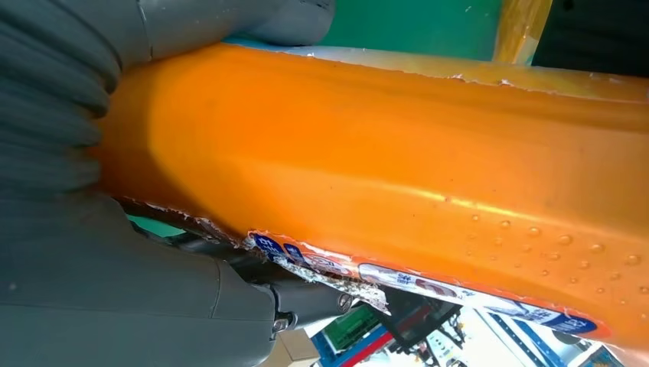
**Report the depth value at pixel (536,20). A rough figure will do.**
About 40cm.

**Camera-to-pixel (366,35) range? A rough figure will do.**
About 31cm.

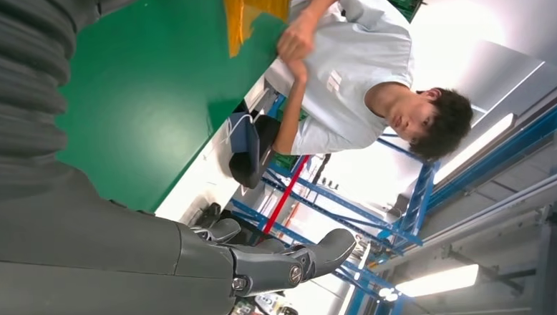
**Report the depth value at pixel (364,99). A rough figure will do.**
About 100cm.

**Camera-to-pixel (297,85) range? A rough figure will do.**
About 106cm.

